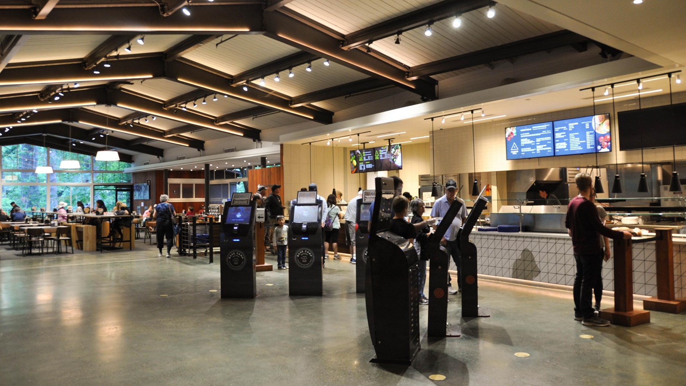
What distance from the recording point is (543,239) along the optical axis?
21.7ft

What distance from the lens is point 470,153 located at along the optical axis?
34.6ft

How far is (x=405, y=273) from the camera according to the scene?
357cm

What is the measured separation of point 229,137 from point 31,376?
15.1 metres

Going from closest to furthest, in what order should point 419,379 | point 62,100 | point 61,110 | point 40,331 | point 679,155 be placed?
point 419,379 < point 40,331 < point 679,155 < point 62,100 < point 61,110

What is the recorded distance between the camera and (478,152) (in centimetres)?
1039

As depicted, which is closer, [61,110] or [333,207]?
[333,207]

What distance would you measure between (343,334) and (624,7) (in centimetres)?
403

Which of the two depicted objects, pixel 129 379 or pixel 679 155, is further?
pixel 679 155

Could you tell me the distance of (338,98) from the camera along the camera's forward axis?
12.5 metres

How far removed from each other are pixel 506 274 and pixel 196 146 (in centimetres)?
1540

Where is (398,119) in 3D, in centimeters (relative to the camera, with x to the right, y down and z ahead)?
(119, -160, 1007)

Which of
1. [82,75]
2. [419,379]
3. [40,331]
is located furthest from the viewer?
[82,75]

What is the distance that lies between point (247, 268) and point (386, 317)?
3167 mm

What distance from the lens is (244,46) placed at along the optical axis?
31.1 ft

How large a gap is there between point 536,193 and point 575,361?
5.24m

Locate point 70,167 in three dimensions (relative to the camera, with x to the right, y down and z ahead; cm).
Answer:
(-946, -88, 1611)

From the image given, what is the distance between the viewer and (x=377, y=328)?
3637 millimetres

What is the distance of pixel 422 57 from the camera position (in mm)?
9133

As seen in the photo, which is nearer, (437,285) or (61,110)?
(437,285)

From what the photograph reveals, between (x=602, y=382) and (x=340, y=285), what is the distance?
4347 millimetres

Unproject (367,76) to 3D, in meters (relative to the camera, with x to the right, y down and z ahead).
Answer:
(0.55, -2.68, 10.64)

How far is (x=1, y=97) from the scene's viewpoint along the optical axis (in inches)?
456
